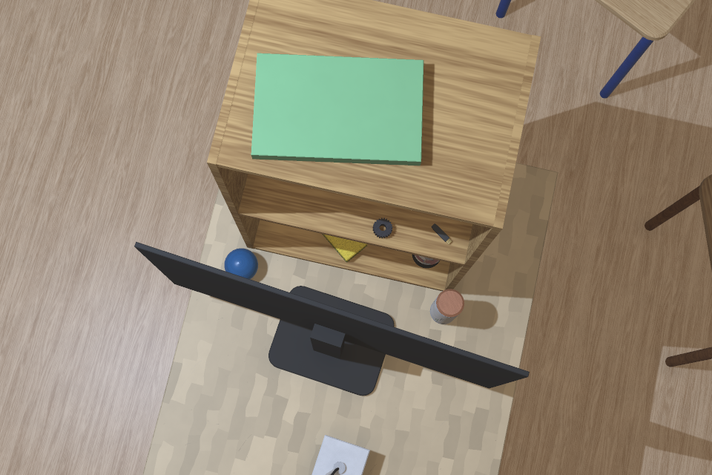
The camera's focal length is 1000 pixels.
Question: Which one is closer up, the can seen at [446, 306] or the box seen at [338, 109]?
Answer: The box.

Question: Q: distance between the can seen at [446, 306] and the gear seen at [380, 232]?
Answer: ~26 cm.

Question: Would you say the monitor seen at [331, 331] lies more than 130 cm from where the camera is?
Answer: Yes.

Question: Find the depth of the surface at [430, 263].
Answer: ~193 cm.

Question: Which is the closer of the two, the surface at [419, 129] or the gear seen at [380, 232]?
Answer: The surface at [419, 129].

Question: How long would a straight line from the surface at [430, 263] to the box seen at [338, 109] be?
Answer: ~63 cm.

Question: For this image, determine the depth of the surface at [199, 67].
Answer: ~285 cm.

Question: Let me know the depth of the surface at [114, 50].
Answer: ~286 cm.

